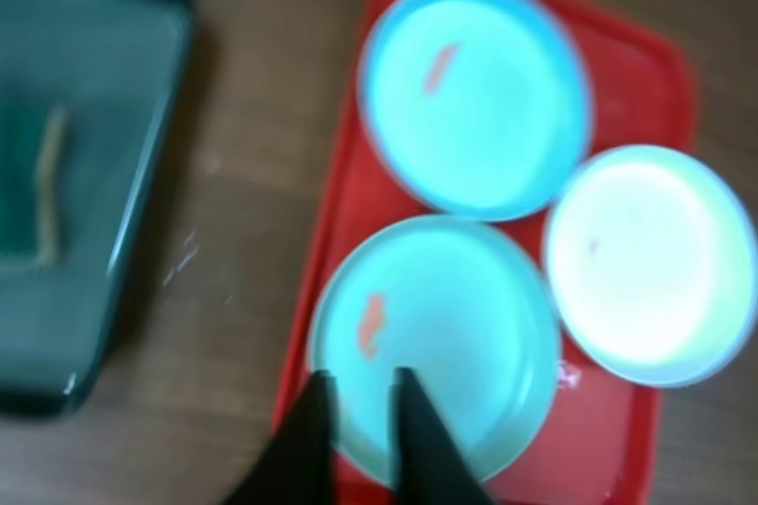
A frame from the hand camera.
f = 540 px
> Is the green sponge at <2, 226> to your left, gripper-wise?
yes
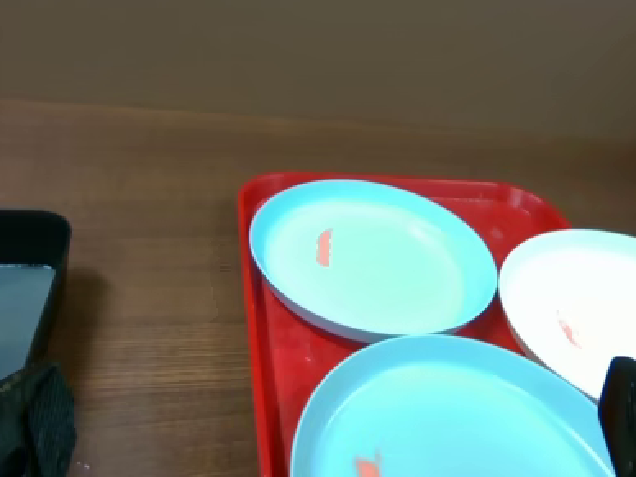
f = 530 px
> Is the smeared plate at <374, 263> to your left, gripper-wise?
no
